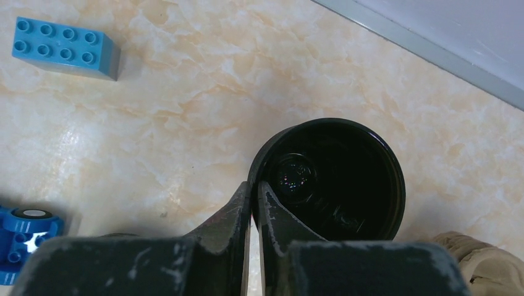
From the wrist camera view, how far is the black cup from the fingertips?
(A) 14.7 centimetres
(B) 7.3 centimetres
B
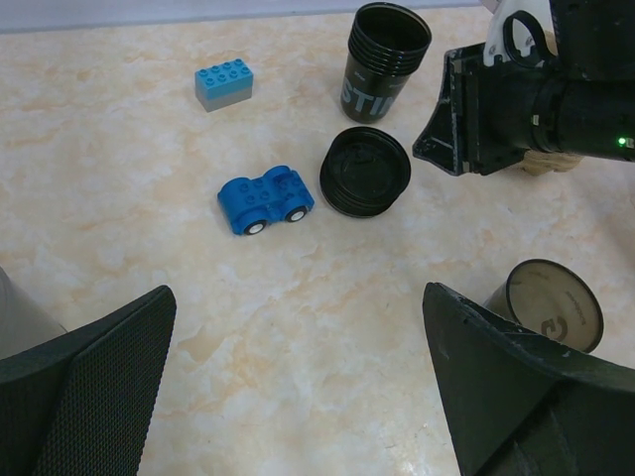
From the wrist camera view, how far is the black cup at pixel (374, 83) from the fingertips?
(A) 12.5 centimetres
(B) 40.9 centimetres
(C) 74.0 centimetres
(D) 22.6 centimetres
B
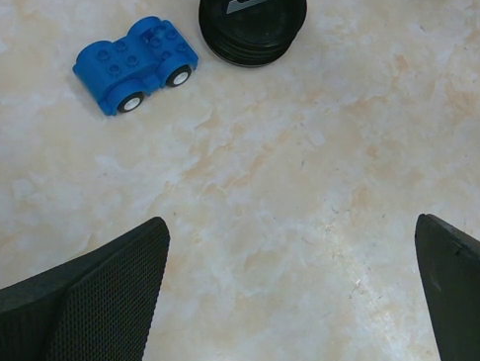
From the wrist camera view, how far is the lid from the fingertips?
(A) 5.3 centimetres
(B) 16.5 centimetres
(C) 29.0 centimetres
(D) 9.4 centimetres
C
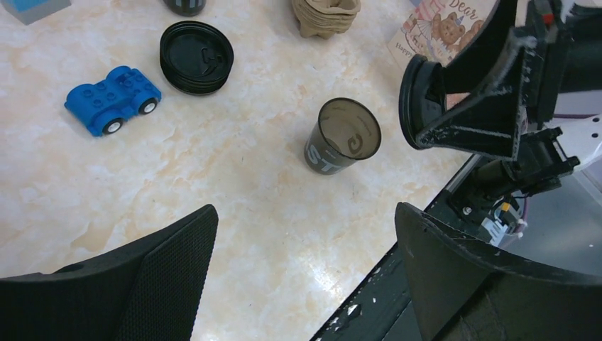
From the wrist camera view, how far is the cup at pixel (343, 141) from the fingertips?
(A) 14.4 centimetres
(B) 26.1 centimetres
B
